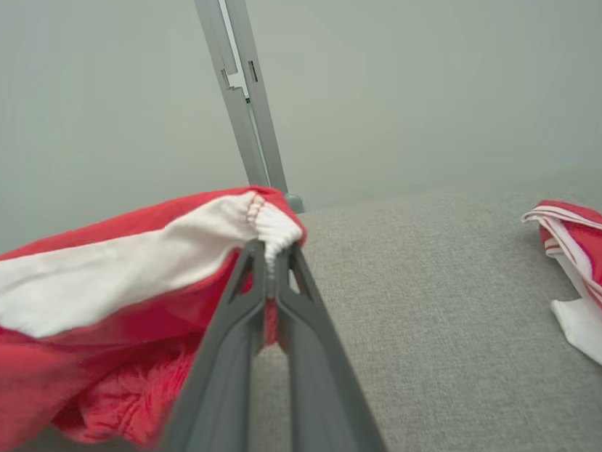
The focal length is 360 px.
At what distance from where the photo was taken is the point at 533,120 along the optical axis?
605 mm

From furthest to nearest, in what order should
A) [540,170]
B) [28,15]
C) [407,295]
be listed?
[540,170] → [28,15] → [407,295]

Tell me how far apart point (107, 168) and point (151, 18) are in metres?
0.282

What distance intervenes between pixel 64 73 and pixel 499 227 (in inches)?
26.17

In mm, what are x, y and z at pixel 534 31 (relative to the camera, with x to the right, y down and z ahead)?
(334, -278, 540)

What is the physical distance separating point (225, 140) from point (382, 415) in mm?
532

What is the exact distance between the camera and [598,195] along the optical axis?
1.086ft

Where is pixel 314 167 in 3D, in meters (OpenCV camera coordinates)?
(0.023, -0.104, 0.656)

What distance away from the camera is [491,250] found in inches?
11.26

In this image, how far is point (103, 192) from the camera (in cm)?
67.1

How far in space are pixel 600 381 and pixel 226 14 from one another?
58.5 cm

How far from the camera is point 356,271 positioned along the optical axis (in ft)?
0.944

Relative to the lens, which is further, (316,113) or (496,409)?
(316,113)

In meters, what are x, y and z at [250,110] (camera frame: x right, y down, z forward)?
(-0.087, -0.196, 0.606)

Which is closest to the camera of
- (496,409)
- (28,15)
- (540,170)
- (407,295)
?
(496,409)

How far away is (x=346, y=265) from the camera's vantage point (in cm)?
29.6

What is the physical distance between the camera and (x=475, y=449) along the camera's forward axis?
17.4cm

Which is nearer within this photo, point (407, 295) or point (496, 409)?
point (496, 409)

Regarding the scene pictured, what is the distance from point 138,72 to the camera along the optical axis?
0.563 m

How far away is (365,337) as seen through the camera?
0.763ft

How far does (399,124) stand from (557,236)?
402 mm

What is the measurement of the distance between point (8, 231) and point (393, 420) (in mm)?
868
